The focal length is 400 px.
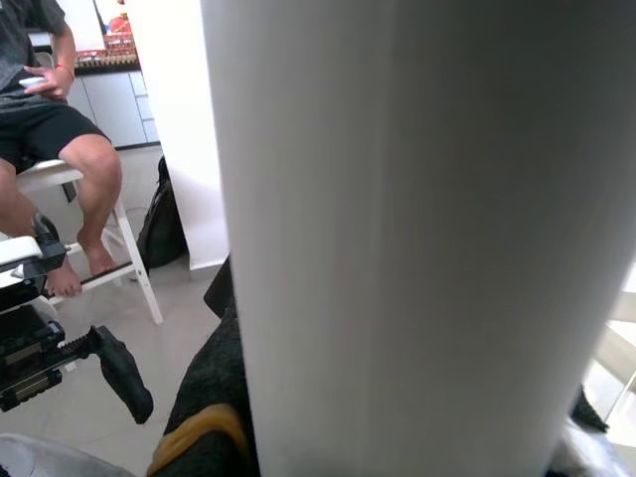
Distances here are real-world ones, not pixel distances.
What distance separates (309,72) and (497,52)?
17mm

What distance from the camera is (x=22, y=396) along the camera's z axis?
0.726ft

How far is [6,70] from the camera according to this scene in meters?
1.021

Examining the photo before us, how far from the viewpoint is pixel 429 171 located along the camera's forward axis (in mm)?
40

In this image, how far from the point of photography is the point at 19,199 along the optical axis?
1001mm

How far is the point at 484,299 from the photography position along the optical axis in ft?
0.152

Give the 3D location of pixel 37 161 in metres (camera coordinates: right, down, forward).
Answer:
(-0.757, -0.200, 1.067)

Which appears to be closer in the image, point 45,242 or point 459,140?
point 459,140

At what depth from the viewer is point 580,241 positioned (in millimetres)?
43

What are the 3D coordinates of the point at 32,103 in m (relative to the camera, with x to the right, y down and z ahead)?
(-0.755, -0.348, 1.046)

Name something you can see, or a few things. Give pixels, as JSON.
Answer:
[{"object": "seated person", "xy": [50, 128]}]

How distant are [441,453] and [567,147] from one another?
47 millimetres

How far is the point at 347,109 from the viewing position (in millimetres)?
40

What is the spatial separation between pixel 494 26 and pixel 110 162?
1.221 meters

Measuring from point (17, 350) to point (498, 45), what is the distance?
26.9cm

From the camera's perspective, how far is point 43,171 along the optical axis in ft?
3.446

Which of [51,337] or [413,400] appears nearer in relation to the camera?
[413,400]

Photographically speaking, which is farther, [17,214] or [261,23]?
[17,214]
